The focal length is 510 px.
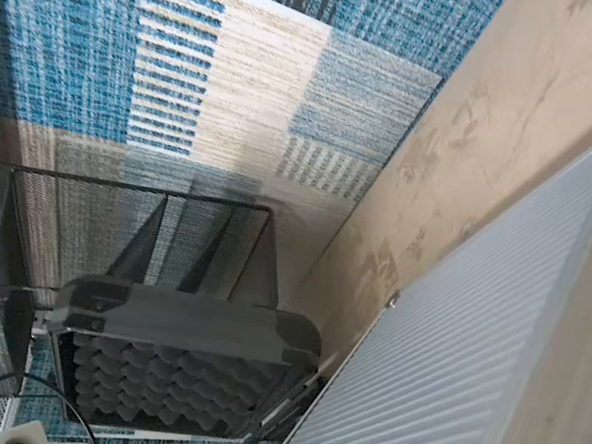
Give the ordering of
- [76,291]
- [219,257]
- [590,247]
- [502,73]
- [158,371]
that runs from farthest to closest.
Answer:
[219,257] > [158,371] > [76,291] > [502,73] > [590,247]

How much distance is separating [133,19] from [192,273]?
0.342 metres

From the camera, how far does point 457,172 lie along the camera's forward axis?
40.5 cm

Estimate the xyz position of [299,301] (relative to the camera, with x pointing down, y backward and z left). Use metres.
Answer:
(0.110, -0.768, -0.010)

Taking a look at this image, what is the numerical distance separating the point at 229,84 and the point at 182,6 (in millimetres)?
80

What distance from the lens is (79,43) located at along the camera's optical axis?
49.2 cm

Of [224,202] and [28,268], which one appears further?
[28,268]

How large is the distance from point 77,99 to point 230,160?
0.149 m

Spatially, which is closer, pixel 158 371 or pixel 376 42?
pixel 376 42

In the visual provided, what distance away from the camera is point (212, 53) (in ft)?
1.606

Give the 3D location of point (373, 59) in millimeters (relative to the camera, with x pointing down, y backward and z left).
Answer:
(-136, -474, -73)

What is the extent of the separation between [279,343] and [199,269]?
277mm

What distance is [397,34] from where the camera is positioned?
452 mm

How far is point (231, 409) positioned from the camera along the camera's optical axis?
65.3cm

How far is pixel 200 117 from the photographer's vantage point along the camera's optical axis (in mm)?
555

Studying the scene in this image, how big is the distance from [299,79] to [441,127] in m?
0.142

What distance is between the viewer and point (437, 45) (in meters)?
0.453

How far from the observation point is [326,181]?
0.614m

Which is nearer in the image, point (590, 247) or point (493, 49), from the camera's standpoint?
point (590, 247)

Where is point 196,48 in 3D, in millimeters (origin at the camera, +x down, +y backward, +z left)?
(-138, -487, 80)

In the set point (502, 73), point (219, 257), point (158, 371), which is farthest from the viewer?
point (219, 257)

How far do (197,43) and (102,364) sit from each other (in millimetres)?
299

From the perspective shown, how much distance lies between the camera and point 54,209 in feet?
2.084
